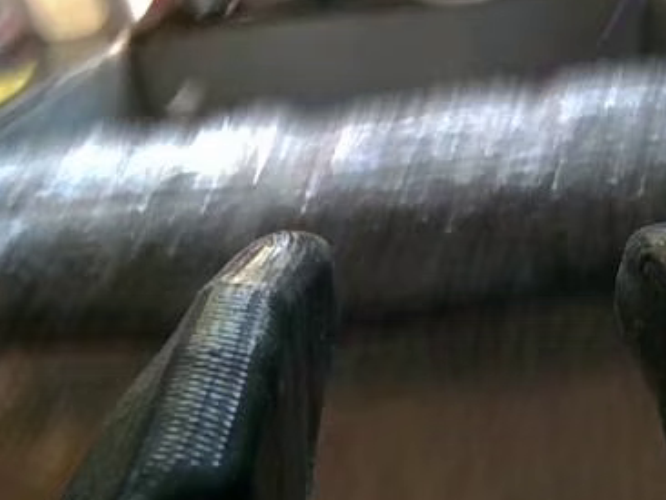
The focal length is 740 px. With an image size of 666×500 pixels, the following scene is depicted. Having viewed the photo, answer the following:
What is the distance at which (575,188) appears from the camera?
0.772ft

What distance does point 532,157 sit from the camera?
0.246 meters

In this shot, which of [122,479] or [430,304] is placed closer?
[122,479]

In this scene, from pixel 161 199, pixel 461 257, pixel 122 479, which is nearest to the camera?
pixel 122 479

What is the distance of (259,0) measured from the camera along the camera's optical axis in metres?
0.769

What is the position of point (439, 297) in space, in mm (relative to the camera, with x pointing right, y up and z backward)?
(36, -16, -244)

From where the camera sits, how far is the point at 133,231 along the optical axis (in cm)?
25.8

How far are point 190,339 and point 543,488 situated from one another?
25.6 cm

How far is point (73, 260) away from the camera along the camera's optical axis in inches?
10.37

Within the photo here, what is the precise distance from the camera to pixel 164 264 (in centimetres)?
25.2

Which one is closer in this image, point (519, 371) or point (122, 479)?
point (122, 479)

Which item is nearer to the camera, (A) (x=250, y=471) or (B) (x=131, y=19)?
(A) (x=250, y=471)

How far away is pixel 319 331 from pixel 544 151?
0.575 feet

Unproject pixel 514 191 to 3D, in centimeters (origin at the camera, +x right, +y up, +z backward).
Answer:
(6.2, 2.0, -24.0)

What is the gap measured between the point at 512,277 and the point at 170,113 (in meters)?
0.619

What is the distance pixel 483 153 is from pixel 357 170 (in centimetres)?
4.5

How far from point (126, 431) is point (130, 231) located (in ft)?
0.658

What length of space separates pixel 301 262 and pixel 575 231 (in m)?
0.164

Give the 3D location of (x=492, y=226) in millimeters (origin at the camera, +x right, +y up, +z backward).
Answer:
(53, 8, -236)

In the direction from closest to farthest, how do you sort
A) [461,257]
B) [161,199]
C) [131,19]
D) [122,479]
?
1. [122,479]
2. [461,257]
3. [161,199]
4. [131,19]

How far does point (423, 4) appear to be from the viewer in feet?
2.353

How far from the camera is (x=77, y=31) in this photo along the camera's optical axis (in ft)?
2.588

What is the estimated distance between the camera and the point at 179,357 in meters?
0.070
